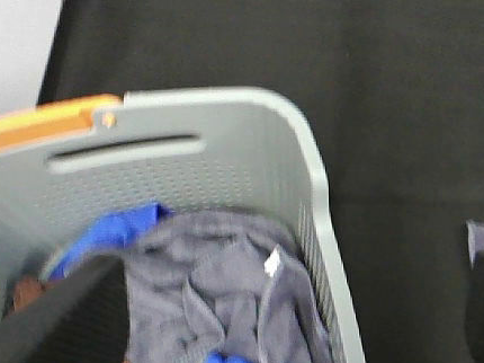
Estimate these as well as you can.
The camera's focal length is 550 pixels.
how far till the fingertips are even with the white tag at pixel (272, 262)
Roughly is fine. 29 centimetres
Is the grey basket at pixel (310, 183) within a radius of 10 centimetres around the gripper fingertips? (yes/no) no
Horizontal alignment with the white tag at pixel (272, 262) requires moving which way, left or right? left
